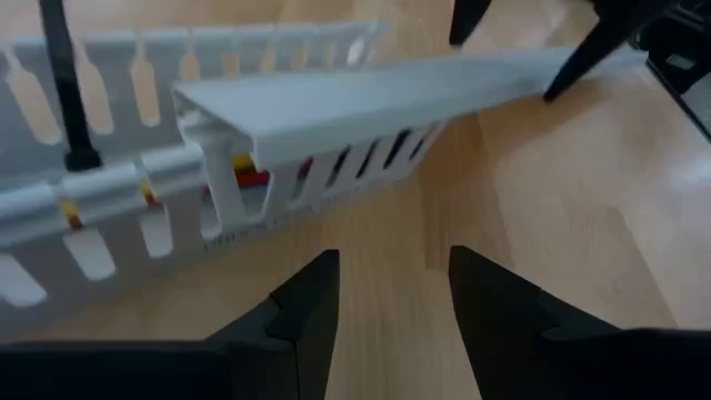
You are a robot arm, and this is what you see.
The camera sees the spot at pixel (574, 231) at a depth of eighteen centimetres.
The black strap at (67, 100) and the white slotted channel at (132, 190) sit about four centimetres from each other.
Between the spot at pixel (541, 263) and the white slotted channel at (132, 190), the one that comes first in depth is the white slotted channel at (132, 190).
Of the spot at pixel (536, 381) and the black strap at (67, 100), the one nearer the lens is the spot at pixel (536, 381).
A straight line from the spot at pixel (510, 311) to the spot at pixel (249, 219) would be eight centimetres long.
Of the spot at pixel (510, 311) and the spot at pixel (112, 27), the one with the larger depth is the spot at pixel (112, 27).
